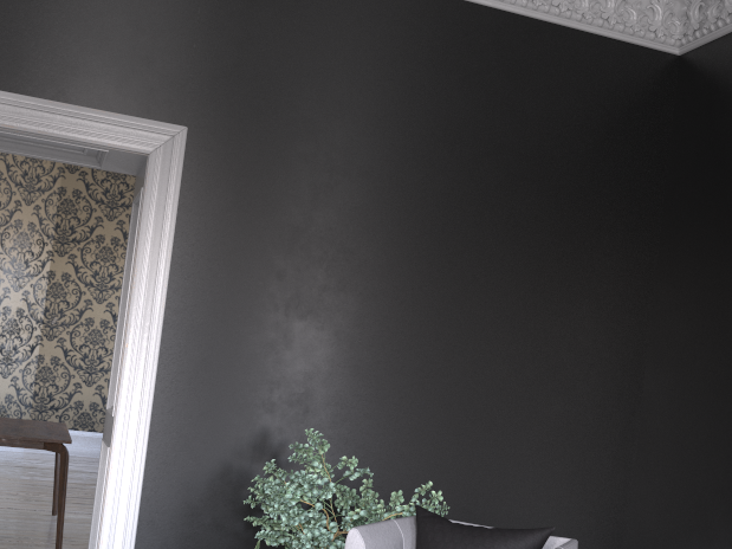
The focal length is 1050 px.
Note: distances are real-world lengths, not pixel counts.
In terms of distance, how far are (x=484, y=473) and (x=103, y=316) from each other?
925 cm

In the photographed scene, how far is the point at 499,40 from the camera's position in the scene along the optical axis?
5.95 metres

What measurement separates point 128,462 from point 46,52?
79.5 inches

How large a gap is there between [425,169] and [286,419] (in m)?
1.55

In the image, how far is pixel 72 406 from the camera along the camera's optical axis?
13822 mm

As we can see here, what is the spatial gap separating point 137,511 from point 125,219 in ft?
31.0

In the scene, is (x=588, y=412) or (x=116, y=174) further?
(x=116, y=174)

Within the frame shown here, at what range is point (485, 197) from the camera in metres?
5.86

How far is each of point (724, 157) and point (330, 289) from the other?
2.26m

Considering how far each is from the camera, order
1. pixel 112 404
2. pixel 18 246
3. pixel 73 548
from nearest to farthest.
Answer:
pixel 112 404 → pixel 73 548 → pixel 18 246

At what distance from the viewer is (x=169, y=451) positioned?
5262mm

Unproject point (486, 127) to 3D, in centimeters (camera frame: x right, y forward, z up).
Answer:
(67, 589, 82)

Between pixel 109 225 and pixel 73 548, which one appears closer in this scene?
pixel 73 548

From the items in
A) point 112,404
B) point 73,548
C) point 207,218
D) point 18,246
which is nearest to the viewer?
point 207,218

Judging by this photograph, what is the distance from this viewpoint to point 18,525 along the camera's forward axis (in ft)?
25.9

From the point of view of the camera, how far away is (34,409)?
44.9 ft

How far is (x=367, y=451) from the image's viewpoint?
5.56 m

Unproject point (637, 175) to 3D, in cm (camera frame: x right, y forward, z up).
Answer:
(160, 616, 58)

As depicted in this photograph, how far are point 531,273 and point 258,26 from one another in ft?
6.52

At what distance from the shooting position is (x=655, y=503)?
577 cm

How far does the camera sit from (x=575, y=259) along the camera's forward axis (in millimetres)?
6001

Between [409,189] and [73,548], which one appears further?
[73,548]

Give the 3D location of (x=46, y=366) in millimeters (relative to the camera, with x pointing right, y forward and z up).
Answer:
(-4129, 13766, -1196)
